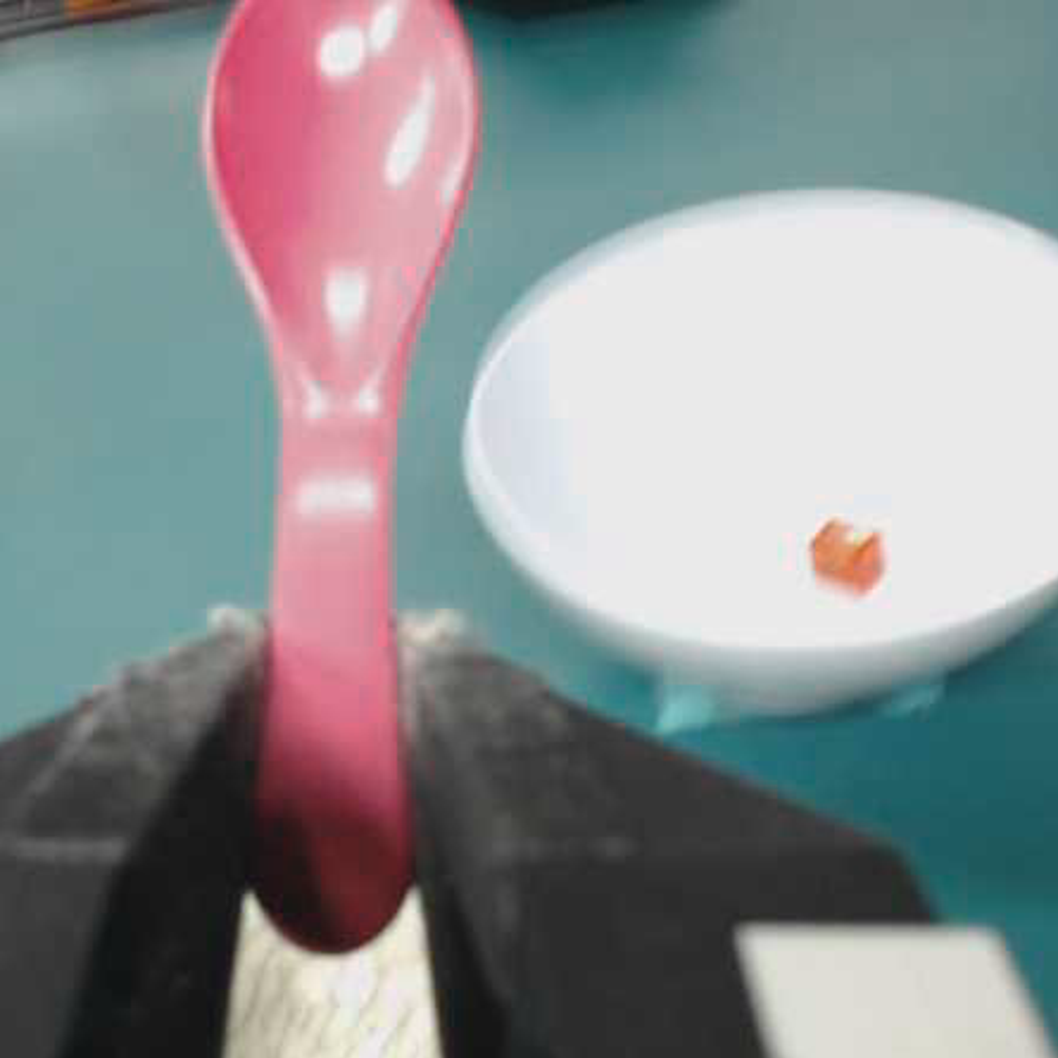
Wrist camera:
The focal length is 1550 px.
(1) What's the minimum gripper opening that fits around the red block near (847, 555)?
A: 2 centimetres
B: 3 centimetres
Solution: A
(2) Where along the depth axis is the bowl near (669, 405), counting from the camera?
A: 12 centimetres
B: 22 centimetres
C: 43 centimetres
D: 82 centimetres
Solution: C
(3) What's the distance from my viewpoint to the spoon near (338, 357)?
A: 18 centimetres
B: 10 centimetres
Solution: A
